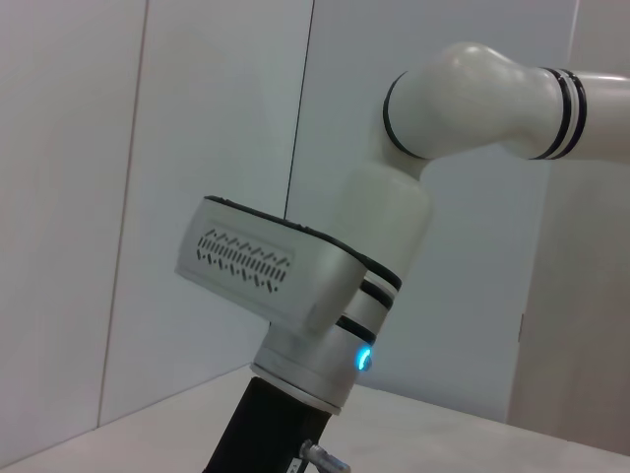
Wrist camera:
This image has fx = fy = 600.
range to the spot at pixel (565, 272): 133.8 cm
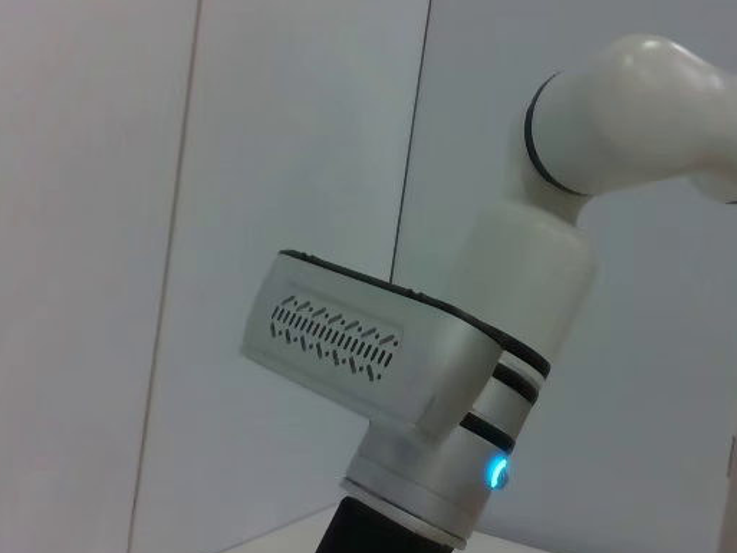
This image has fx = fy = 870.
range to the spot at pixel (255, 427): 78.0 cm
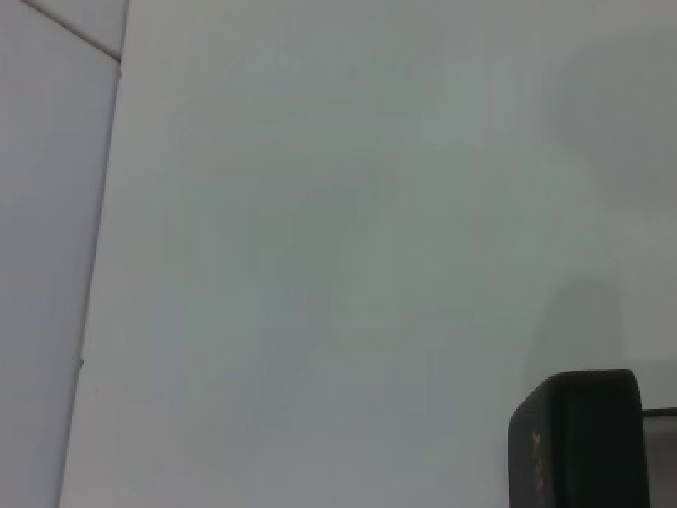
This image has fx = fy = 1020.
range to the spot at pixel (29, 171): 39.4 cm
